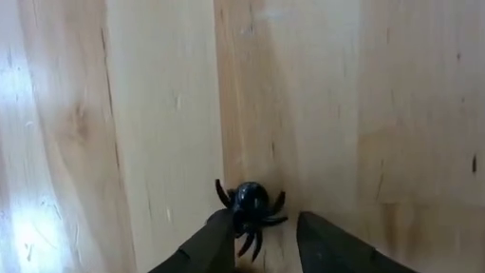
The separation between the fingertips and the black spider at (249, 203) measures 11 mm.
